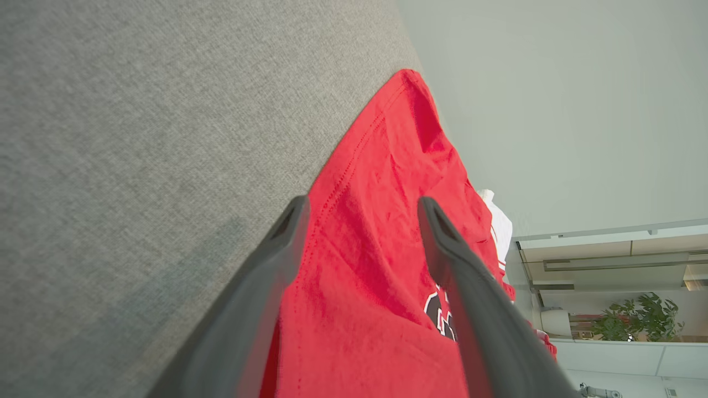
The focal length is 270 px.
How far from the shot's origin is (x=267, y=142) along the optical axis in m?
0.128

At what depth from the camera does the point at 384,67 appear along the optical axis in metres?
0.229

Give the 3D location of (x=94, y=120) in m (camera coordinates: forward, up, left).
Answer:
(0.084, 0.023, 0.085)

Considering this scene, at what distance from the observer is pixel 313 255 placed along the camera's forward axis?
13.8 centimetres

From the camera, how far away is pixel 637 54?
488mm

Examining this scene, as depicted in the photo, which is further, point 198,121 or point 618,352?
point 618,352

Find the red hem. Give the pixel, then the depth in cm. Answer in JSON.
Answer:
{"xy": [339, 167], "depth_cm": 15.8}

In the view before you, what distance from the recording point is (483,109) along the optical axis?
65.8cm

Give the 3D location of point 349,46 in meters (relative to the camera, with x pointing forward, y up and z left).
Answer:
(0.189, 0.103, 0.004)

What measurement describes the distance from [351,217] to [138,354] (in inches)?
4.29

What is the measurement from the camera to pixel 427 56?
623 mm

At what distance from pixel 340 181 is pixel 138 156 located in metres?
0.094

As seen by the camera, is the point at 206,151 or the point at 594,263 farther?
the point at 594,263

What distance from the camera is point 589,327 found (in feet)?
10.387

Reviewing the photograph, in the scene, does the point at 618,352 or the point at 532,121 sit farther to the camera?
the point at 618,352

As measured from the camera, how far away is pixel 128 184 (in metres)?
0.090

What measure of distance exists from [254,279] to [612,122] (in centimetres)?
80.9

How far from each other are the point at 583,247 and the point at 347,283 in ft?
12.198
